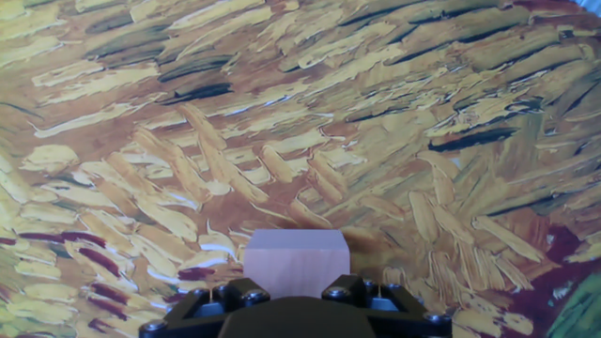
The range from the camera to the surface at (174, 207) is 0.301 m.
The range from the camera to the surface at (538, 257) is 0.309 m.
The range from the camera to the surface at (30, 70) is 0.299 m.
